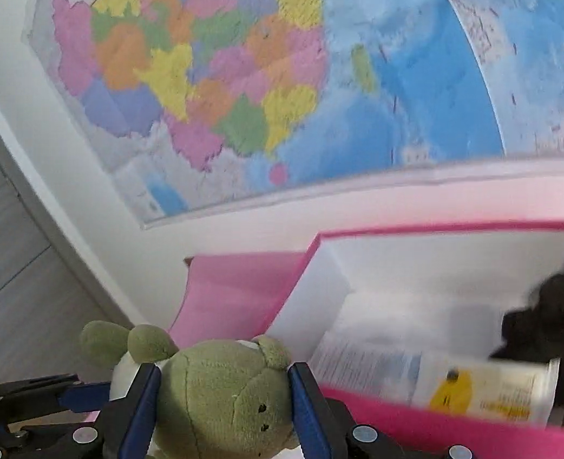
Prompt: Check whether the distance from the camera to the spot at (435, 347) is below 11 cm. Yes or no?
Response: no

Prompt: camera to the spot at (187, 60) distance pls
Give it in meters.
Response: 0.370 m

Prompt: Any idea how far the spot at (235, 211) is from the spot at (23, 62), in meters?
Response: 0.753 m

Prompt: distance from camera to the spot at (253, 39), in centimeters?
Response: 30.6 cm

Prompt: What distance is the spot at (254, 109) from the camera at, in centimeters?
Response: 36.7 cm

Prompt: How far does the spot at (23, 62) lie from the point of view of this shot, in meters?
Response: 0.621 m

